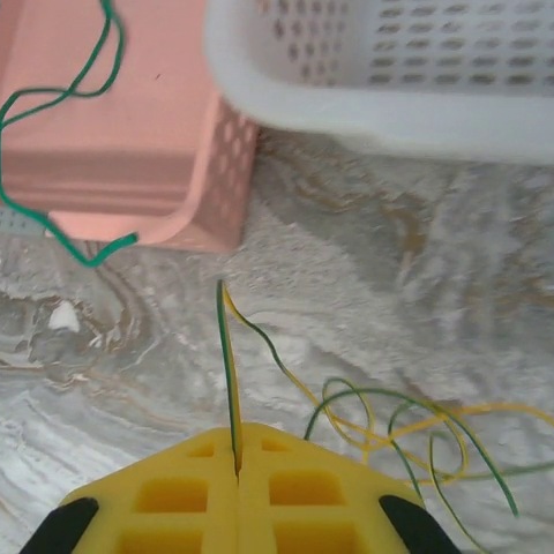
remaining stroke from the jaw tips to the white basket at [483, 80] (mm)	167
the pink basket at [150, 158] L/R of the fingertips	left
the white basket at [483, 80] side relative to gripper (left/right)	right
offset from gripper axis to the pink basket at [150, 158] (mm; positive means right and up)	-49, 22
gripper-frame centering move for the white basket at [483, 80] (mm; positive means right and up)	121, 66
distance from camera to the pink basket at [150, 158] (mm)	267
